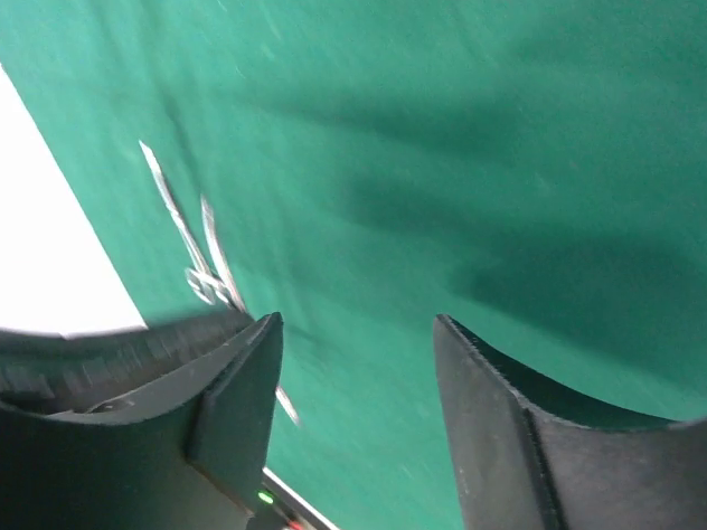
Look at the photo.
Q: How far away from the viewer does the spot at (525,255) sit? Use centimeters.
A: roughly 12.9 cm
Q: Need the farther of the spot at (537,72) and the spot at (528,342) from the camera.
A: the spot at (528,342)
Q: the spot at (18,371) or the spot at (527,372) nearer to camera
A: the spot at (527,372)
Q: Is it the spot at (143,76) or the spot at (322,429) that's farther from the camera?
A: the spot at (322,429)
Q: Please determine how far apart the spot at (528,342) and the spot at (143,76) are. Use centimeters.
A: roughly 22.5 cm
